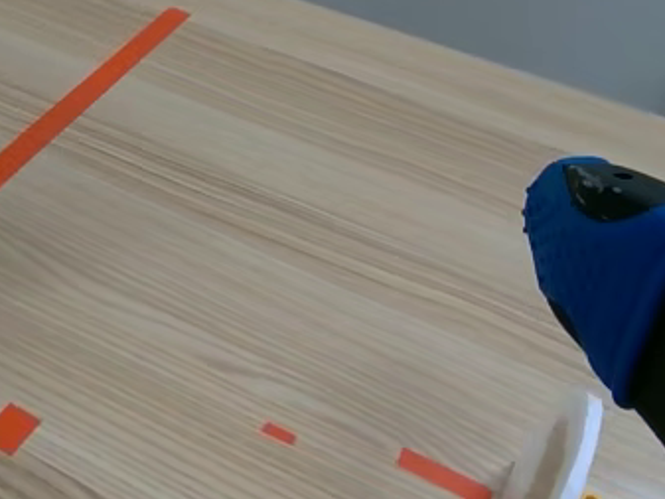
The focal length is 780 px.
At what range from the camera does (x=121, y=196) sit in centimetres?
44.3

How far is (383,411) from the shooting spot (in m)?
0.38

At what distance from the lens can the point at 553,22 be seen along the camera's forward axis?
4.261 ft

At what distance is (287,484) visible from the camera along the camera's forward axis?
1.148 ft

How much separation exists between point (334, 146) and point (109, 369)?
200 millimetres

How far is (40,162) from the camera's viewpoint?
45.2cm

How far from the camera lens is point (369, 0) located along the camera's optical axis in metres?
1.16

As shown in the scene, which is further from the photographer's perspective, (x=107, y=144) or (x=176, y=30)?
(x=176, y=30)

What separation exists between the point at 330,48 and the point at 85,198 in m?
0.22

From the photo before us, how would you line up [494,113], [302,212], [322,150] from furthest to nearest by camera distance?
[494,113] → [322,150] → [302,212]

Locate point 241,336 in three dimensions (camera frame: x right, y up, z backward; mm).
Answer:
(-46, -43, -394)

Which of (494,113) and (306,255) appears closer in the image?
(306,255)

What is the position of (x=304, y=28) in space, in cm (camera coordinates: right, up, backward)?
(-2.1, 16.6, -56.8)

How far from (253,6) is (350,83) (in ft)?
0.37

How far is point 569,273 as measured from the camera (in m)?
0.11

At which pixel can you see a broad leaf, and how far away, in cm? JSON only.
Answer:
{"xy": [537, 496], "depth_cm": 28.8}

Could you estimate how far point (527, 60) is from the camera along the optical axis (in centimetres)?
135.4

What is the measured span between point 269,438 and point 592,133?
307 millimetres
